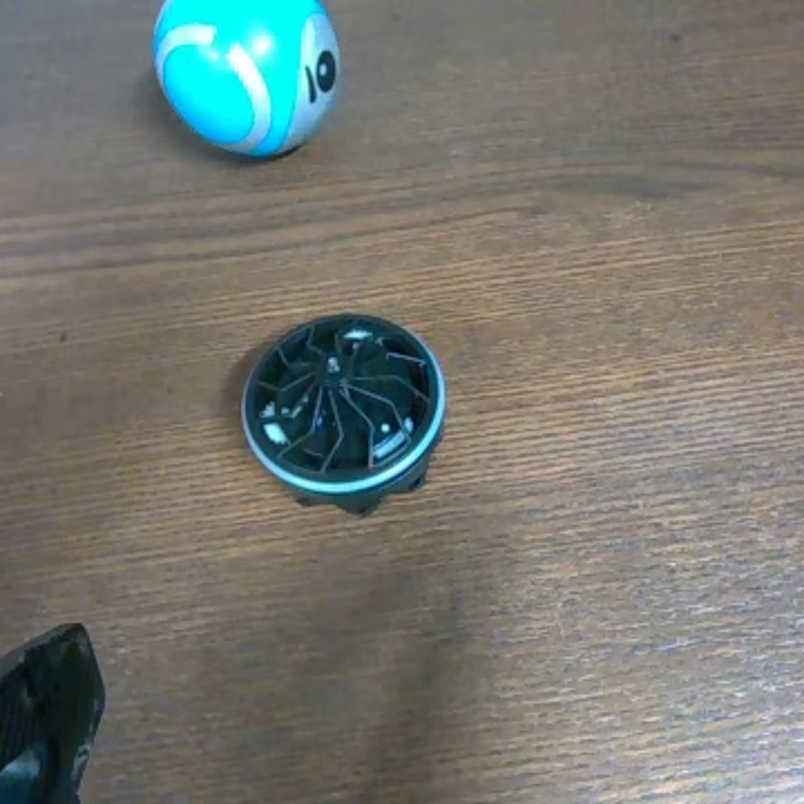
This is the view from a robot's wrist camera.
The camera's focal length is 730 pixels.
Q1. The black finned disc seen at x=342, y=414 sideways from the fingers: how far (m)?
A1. Approximately 0.027 meters to the left.

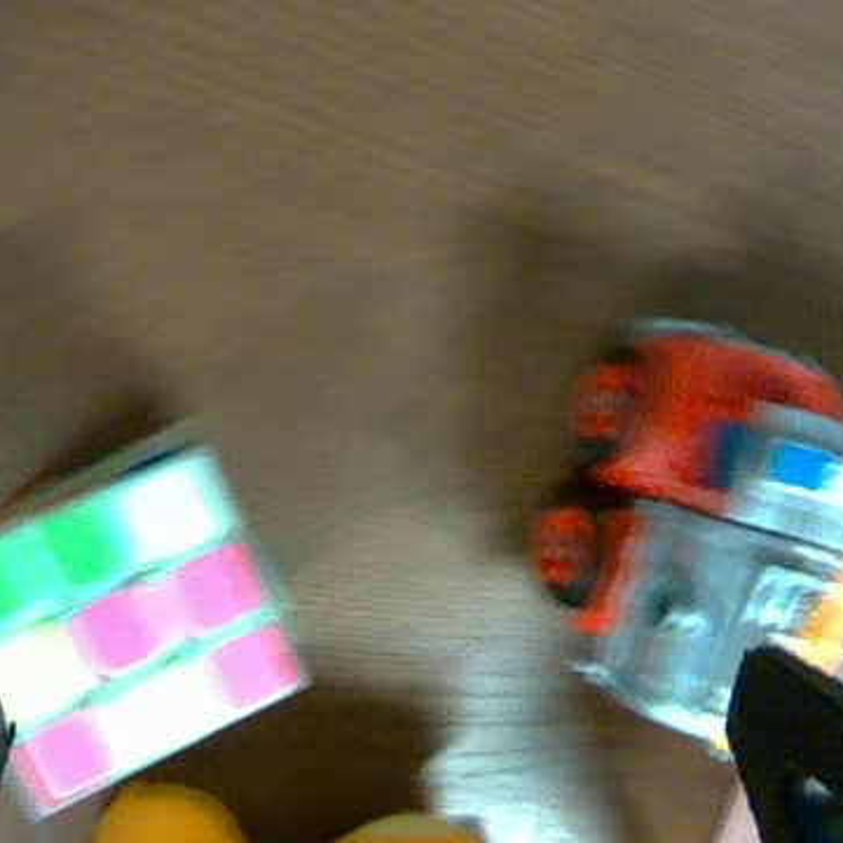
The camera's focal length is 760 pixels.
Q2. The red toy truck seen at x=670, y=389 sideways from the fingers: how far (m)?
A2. Approximately 0.073 meters to the right.

